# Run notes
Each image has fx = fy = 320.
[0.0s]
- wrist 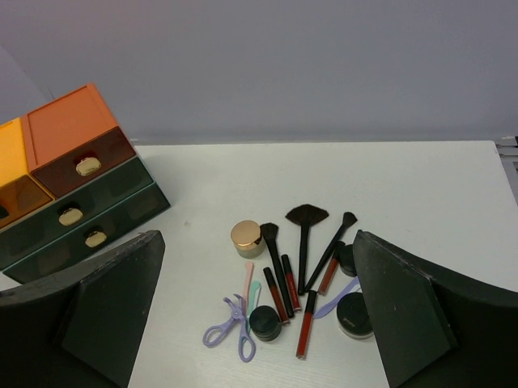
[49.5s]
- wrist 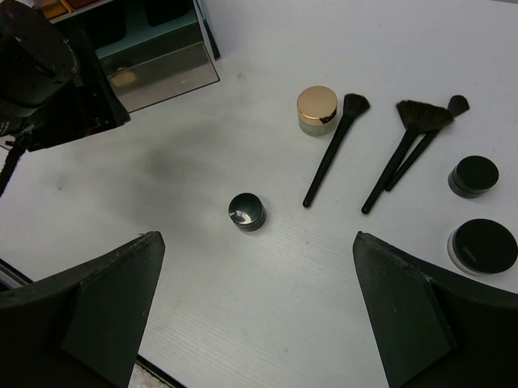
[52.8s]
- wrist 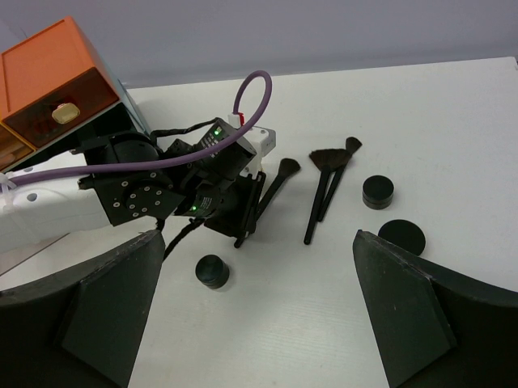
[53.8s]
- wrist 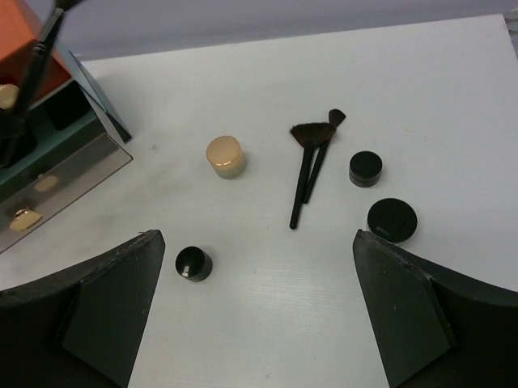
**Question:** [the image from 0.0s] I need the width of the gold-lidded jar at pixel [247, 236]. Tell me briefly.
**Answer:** 5.2 cm wide.

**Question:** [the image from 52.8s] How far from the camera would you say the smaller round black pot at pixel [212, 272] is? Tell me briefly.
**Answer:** Estimated at 47.4 cm.

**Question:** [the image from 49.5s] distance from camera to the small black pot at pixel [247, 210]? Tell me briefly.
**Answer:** About 41.1 cm.

